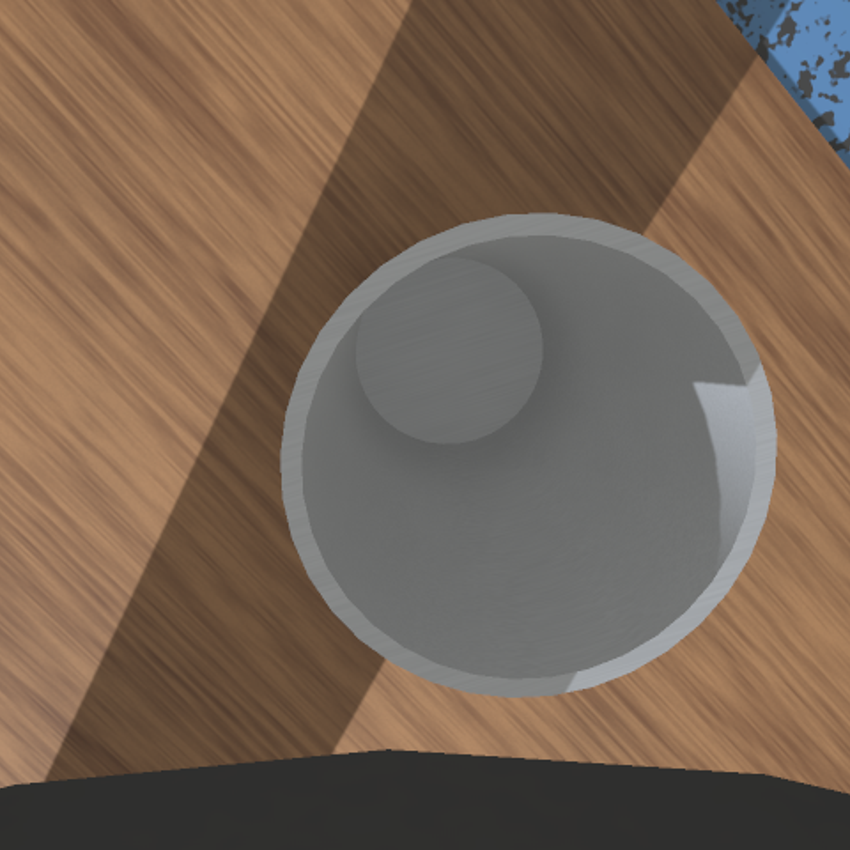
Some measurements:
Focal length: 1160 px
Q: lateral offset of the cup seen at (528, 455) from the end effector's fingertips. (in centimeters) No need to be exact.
Right: 3 cm.
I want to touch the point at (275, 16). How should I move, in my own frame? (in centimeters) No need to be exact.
Left: 2 cm, then up: 8 cm, then forward: 16 cm.
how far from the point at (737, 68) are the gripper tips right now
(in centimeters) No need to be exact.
20 cm.
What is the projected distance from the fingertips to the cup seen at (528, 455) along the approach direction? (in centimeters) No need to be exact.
13 cm.
